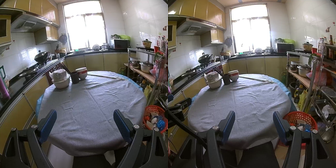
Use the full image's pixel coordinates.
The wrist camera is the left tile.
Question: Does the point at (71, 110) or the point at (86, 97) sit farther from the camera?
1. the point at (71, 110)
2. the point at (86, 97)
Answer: 2.

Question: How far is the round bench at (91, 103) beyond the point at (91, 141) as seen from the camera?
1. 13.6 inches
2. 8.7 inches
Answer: 2.

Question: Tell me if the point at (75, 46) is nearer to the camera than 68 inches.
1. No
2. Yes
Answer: 1.

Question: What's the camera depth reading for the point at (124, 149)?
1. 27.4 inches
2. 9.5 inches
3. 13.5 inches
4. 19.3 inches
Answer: 2.

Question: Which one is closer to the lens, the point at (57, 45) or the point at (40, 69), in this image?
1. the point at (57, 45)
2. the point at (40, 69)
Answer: 2.

